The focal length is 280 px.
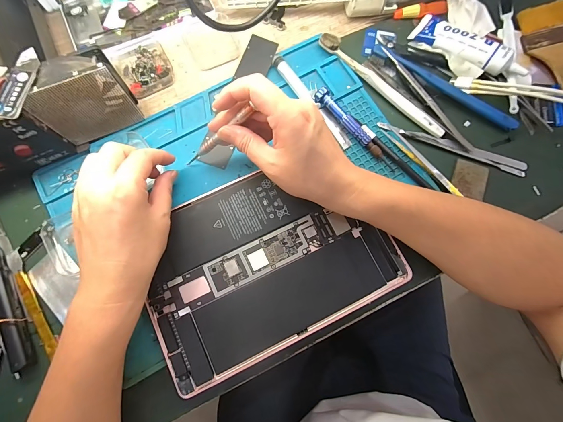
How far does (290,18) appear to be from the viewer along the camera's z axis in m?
0.37

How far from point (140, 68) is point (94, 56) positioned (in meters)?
0.08

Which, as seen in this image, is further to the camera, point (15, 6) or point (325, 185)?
point (15, 6)

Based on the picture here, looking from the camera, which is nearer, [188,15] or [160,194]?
[160,194]

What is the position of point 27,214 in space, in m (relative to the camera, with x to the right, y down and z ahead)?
(-0.274, 0.004, 0.305)

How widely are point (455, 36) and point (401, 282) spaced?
0.30m

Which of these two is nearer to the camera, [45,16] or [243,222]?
[243,222]

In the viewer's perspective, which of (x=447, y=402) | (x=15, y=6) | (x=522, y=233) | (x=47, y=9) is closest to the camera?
(x=522, y=233)

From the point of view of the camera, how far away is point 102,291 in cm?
21.7

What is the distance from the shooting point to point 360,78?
1.115 feet

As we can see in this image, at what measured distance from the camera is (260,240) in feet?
0.96

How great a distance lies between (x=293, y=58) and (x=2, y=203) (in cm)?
36.7

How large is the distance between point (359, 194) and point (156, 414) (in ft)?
0.90

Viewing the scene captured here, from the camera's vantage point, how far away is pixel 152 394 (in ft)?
0.87

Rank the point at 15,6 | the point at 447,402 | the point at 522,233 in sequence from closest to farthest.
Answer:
the point at 522,233, the point at 15,6, the point at 447,402

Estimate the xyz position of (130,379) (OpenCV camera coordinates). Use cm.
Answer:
(-14.2, 15.8, 26.5)

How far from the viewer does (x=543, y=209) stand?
1.020ft

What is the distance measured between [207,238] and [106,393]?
147 mm

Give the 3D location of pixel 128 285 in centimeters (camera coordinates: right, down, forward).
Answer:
(-12.0, 5.9, 22.2)

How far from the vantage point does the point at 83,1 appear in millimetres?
364

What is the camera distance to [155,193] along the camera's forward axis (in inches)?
10.48

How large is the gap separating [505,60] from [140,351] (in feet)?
1.62

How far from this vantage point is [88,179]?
9.27 inches
